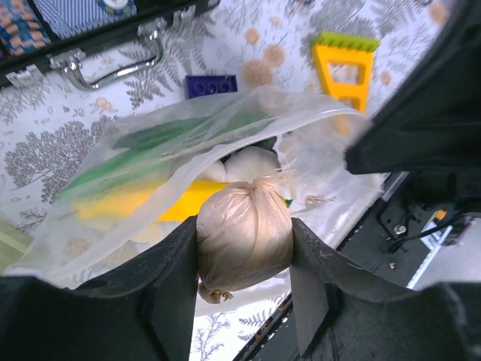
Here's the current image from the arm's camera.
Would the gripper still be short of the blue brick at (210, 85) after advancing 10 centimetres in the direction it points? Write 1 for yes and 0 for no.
1
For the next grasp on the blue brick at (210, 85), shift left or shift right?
left
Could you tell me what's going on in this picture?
A gripper with black fingers is by a brown-skinned onion above an open translucent plastic bag with yellow, green and white things inside, on a table with a floral-patterned covering.
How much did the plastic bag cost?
The photo can't tell me that.
